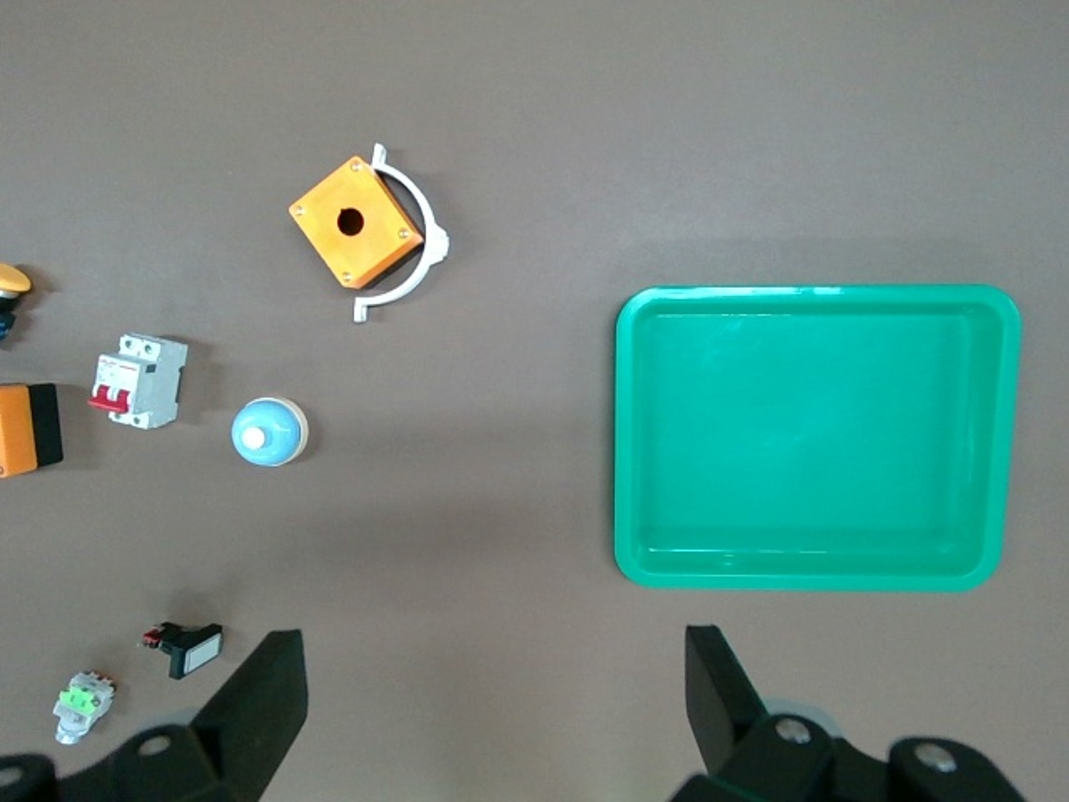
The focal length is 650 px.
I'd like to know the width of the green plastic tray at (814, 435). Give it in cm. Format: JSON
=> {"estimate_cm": 33.0}
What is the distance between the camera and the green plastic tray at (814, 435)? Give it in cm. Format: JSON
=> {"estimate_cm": 57.3}
